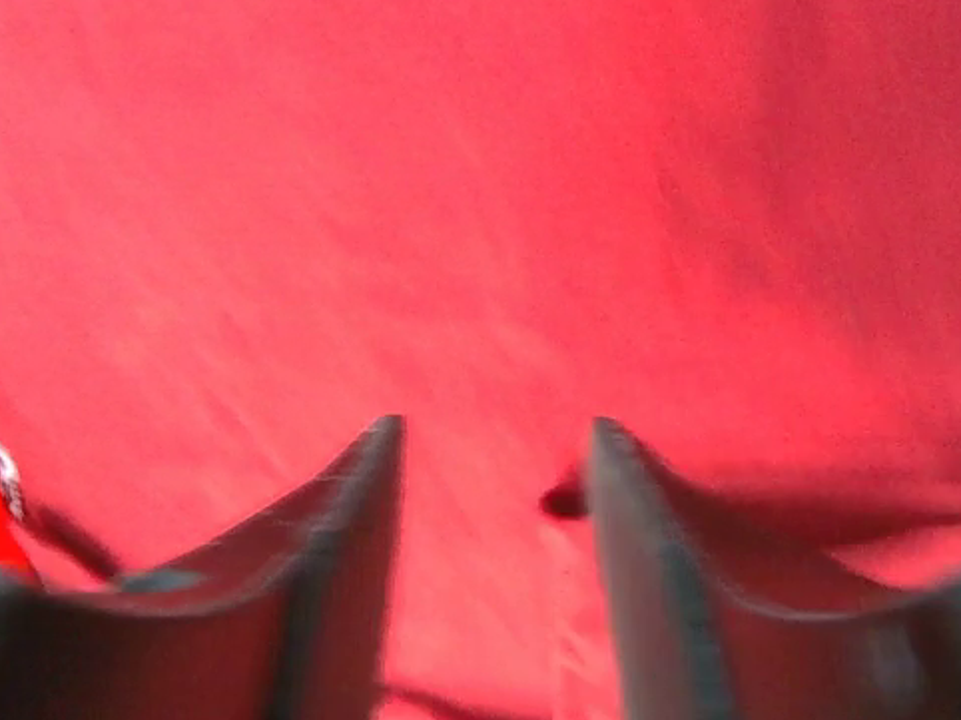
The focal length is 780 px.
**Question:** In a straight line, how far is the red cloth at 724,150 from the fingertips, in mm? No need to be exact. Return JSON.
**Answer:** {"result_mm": 71}

